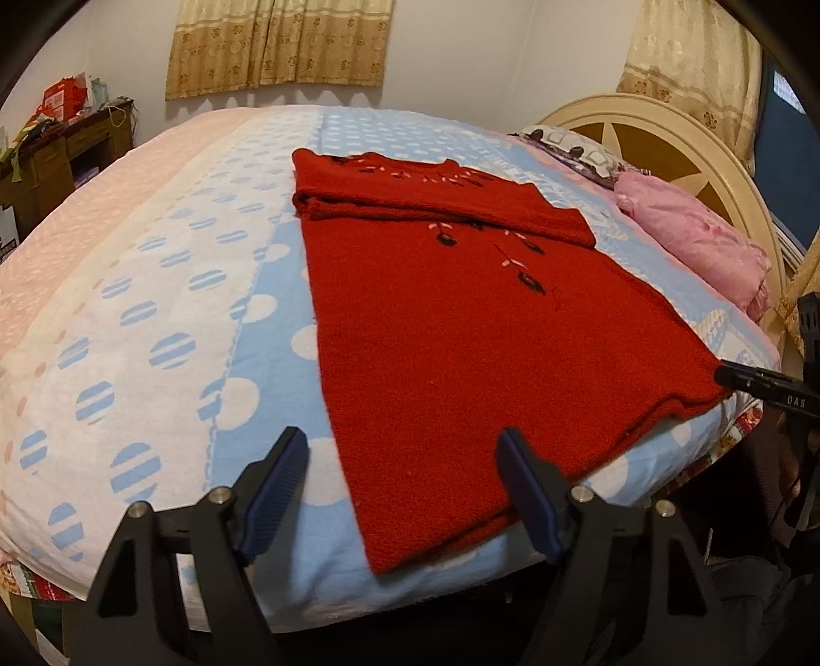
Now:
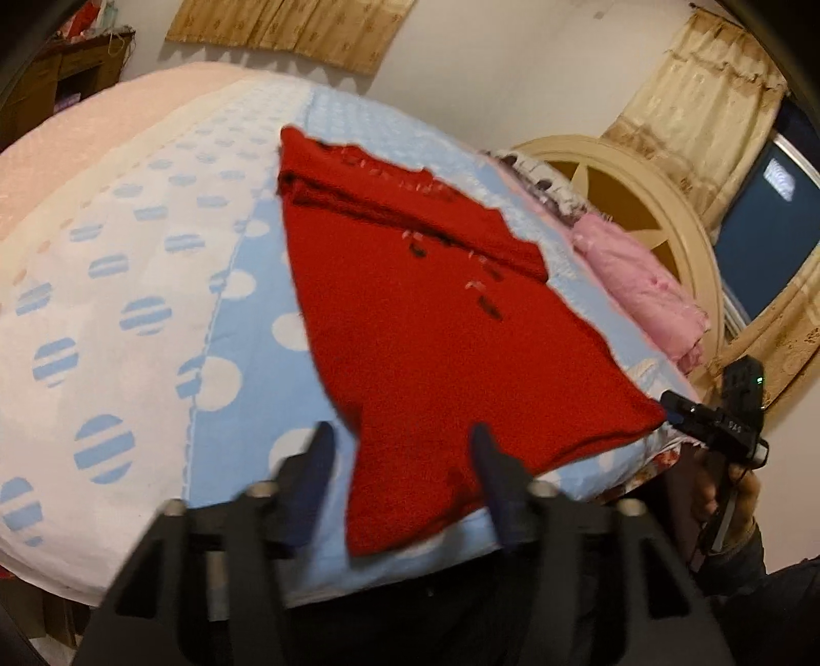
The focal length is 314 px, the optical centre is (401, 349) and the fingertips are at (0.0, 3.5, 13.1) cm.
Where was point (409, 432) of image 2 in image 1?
[439, 429]
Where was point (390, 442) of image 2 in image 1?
[416, 443]
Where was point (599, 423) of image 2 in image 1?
[668, 392]
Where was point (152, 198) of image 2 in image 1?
[175, 245]
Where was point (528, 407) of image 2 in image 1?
[581, 383]
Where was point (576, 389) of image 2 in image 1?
[637, 357]
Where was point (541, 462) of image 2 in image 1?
[600, 446]
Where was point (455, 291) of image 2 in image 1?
[489, 273]
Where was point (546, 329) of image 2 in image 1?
[598, 295]
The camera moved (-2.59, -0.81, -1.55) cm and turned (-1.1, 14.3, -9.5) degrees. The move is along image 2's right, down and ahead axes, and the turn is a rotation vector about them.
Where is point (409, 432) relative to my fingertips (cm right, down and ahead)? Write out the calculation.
Same point in image 1: (439, 429)
Lens distortion: small
Without the rotation = (439, 429) rotated by (1.1, -14.3, 9.5) degrees = (347, 422)
Parallax in x = 347 - 409 = -62 px
Pixels from centre = 347 - 401 = -54 px
Depth = (focal length * move right - pixels from centre * move ahead) / parallax = (314 * (-2.59) - (-54) * (-1.55)) / (-62) = (-813.26 - 83.7) / (-62) = -896.96 / (-62) = 14.5 cm
Right of the camera = (x - centre x) * depth / focal length = (409 - 401) * 14.5 / 314 = 0.4 cm
Down from the camera = (y - centre y) * depth / focal length = (432 - 349) * 14.5 / 314 = 3.8 cm
From the fingertips = (right, down, depth) - fingertips = (0.4, 3.8, 14.5) - (0.0, 3.5, 13.1) = (0.4, 0.3, 1.4) cm
Would the fingertips close on that exact spot? maybe
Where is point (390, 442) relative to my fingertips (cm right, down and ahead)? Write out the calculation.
Same point in image 1: (416, 443)
Lens distortion: small
Without the rotation = (416, 443) rotated by (1.1, -14.3, 9.5) degrees = (321, 433)
Parallax in x = 321 - 390 = -69 px
Pixels from centre = 321 - 401 = -80 px
Depth = (focal length * move right - pixels from centre * move ahead) / parallax = (314 * (-2.59) - (-80) * (-1.55)) / (-69) = (-813.26 - 124) / (-69) = -937.26 / (-69) = 13.6 cm
Right of the camera = (x - centre x) * depth / focal length = (390 - 401) * 13.6 / 314 = -0.5 cm
Down from the camera = (y - centre y) * depth / focal length = (442 - 349) * 13.6 / 314 = 4.0 cm
From the fingertips = (right, down, depth) - fingertips = (-0.5, 4.0, 13.6) - (0.0, 3.5, 13.1) = (-0.5, 0.5, 0.5) cm
Would the fingertips close on that exact spot? yes
